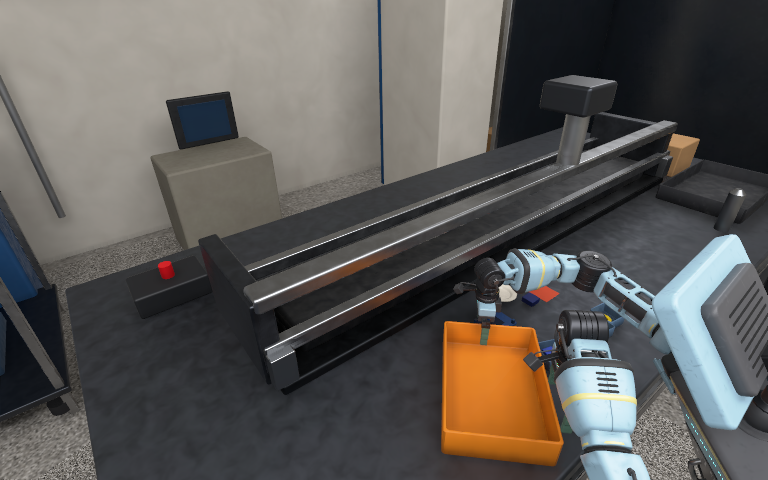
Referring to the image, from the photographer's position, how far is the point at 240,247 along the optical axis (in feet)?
6.04

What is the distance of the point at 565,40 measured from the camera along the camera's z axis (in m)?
3.77

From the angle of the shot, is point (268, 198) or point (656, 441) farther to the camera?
point (268, 198)

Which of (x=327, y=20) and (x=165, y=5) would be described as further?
(x=327, y=20)

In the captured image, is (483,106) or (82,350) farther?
(483,106)

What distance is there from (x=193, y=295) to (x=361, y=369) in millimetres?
713

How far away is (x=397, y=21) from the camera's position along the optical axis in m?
3.20

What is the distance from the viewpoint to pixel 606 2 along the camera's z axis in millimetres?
3926

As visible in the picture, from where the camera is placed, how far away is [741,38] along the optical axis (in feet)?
11.05

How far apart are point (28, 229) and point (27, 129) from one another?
2.561ft

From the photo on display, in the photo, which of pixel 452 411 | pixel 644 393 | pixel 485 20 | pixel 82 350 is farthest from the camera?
pixel 485 20

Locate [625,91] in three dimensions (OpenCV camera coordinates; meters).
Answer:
(2.440, -1.500, 4.182)

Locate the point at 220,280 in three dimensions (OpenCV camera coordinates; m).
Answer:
(-0.469, 0.116, 1.186)

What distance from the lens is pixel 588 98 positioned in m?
1.49

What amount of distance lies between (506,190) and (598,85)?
0.51 metres

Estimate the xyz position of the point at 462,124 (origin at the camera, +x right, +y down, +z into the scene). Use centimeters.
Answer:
(63.5, -93.4, 334.9)

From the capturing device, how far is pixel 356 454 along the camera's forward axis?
1.01 metres

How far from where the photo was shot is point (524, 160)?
270.9 centimetres

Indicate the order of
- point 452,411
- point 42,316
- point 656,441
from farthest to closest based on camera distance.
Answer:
point 42,316
point 656,441
point 452,411

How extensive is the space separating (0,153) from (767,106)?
5.90 metres

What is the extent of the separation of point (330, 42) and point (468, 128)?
176.1 cm

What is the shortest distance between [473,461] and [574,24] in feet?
13.19

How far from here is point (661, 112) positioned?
3.99 meters
